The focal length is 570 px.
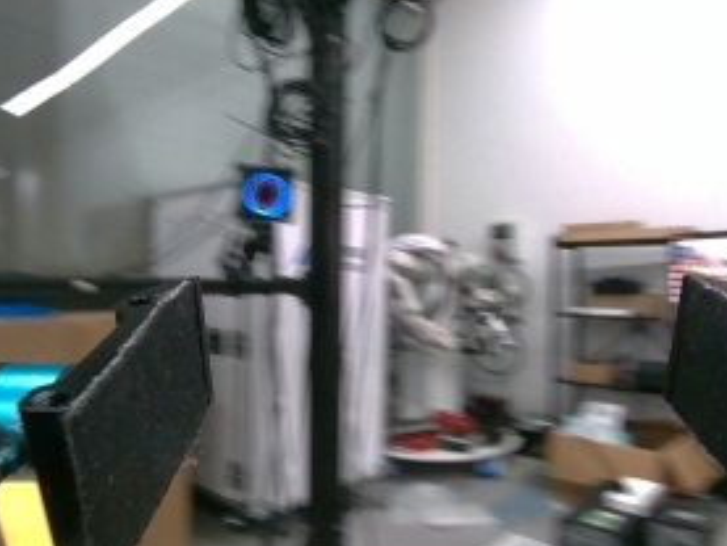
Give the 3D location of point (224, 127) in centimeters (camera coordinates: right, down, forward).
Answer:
(-73.1, -76.6, 303.5)

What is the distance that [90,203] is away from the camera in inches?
101.12

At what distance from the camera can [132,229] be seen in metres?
2.689

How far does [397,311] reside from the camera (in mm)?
2948

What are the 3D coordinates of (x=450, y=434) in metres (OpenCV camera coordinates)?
(0.469, 0.874, 3.059)

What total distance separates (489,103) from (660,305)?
1748 millimetres

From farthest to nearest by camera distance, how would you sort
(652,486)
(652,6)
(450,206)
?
(450,206) > (652,6) > (652,486)

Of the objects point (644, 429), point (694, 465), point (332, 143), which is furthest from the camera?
point (644, 429)

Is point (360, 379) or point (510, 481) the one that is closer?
point (360, 379)

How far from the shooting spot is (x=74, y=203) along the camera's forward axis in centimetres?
252.4

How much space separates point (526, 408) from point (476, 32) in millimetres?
2557

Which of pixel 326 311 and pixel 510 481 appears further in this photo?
pixel 510 481

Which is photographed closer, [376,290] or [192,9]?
[376,290]

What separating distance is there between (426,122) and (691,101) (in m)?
1.765

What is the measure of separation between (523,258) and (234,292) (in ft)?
8.678

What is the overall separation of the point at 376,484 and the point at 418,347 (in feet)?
2.421

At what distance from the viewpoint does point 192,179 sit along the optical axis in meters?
2.908

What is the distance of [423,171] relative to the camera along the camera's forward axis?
13.798ft

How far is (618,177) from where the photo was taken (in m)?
3.254

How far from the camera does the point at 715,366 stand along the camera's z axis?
0.090 meters

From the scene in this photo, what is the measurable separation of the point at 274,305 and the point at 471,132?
2427 millimetres

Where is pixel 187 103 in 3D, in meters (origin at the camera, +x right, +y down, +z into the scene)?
(-0.882, -0.850, 2.899)

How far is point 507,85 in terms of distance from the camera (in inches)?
148.04
